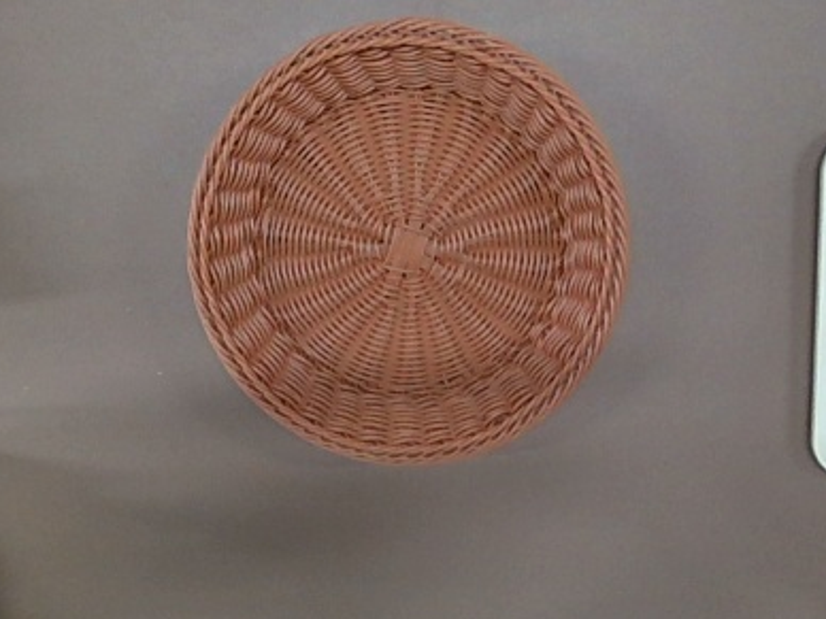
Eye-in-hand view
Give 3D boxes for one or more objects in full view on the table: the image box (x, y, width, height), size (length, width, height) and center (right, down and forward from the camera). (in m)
- brown wicker basket: [189, 19, 439, 445], [0.284, 0.280, 0.059], [-0.002, -0.040, 0.581] m

